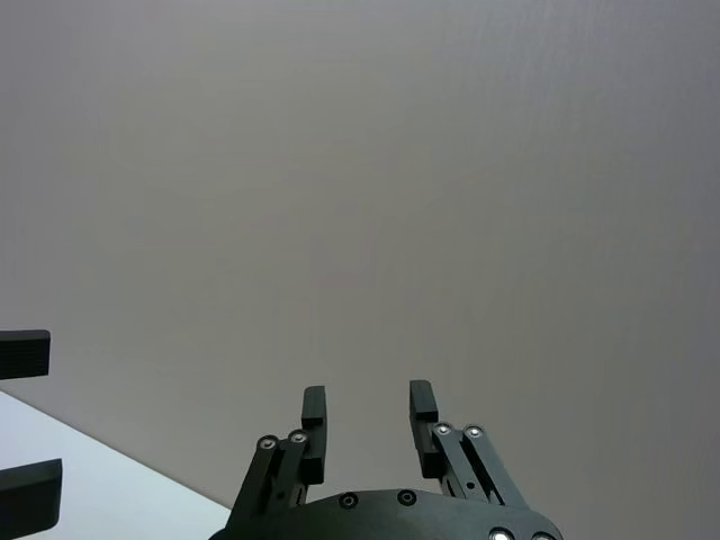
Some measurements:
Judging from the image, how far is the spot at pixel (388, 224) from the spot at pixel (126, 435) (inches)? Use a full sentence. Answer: The distance of the spot at pixel (388, 224) from the spot at pixel (126, 435) is about 13.3 in.
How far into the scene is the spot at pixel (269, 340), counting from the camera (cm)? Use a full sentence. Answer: The spot at pixel (269, 340) has a depth from the camera of 37.0 cm.
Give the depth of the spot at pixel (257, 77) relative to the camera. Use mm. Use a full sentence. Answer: From where the picture was taken, the spot at pixel (257, 77) is about 370 mm away.
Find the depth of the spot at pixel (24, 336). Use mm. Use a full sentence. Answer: The distance from the camera to the spot at pixel (24, 336) is 173 mm.
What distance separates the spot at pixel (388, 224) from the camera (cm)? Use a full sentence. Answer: From where the picture was taken, the spot at pixel (388, 224) is about 32.6 cm away.
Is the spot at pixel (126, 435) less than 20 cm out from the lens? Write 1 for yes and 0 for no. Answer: 0
